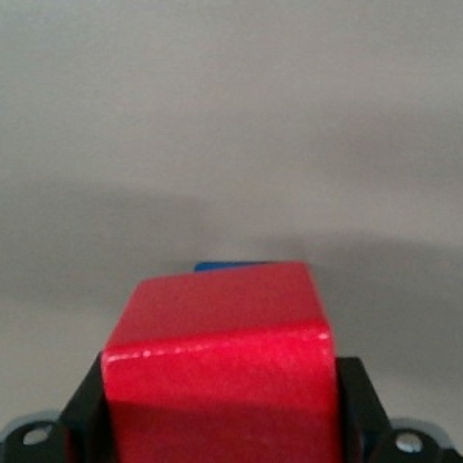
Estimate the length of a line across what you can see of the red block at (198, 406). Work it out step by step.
Physical size ≈ 5.0 cm
Opposite edges: (112, 416), (336, 392)
Size in pixels = √((336 - 112)² + (416 - 392)²) = 225 px
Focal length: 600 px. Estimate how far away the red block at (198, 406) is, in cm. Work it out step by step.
Depth = focal length × physical size / size in pixels = 600 × 5.0 / 225 = 13.3 cm
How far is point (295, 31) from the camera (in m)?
0.233
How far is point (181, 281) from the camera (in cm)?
18.0
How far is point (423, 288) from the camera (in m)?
0.253
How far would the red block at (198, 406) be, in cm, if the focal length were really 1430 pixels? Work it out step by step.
Depth = focal length × physical size / size in pixels = 1430 × 5.0 / 225 = 31.8 cm
